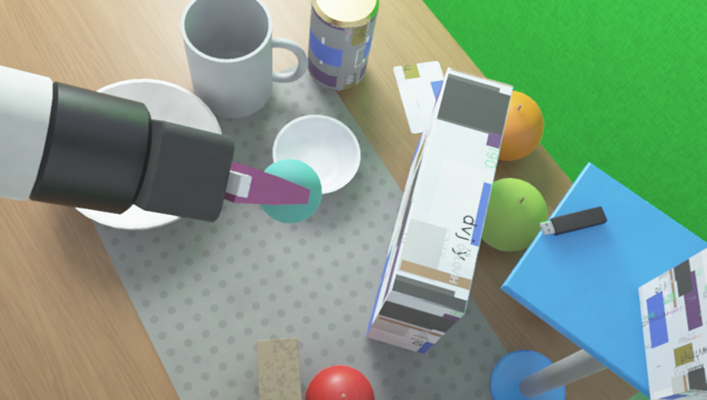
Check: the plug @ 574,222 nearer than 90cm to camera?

Yes

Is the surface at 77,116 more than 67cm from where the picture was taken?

No

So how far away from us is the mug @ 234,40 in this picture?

77.0cm

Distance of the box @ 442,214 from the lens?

56.1cm

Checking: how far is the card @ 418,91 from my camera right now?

79.6cm

